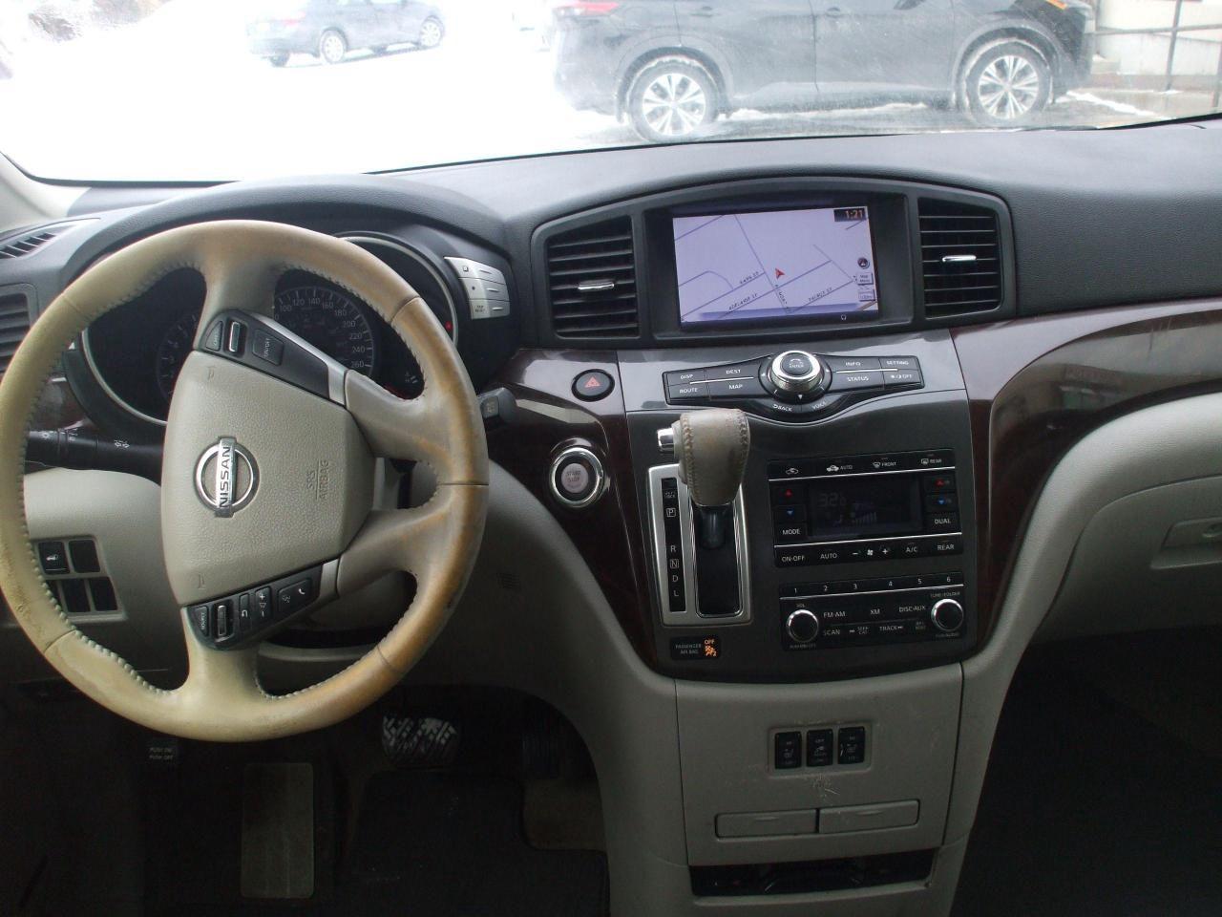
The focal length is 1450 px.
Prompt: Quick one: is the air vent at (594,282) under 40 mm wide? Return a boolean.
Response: False

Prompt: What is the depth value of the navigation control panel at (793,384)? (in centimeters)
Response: 124.6 cm.

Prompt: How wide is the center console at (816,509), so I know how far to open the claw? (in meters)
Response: 0.288 m.

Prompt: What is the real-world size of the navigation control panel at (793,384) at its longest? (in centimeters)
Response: 22.5 cm.

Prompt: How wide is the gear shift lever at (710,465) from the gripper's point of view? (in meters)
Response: 0.050 m.

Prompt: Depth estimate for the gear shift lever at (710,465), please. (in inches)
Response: 43.3 in.

